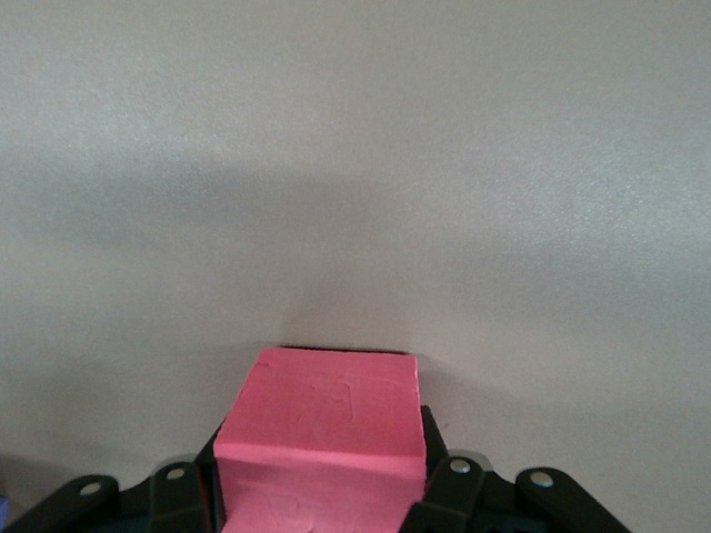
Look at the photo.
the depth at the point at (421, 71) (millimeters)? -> Approximately 161 millimeters.
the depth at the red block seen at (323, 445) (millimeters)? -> Approximately 111 millimeters.
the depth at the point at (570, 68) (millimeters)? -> Approximately 157 millimeters.
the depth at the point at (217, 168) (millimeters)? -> Approximately 171 millimeters.
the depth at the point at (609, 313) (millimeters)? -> Approximately 169 millimeters.
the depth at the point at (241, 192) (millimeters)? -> Approximately 172 millimeters.
